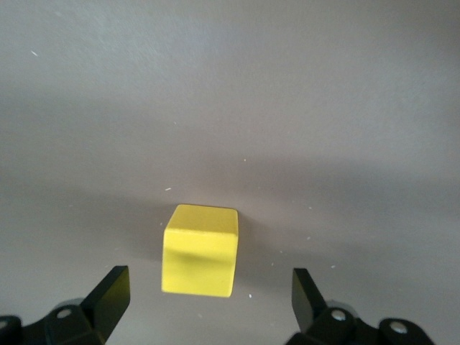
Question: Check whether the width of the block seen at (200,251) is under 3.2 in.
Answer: yep

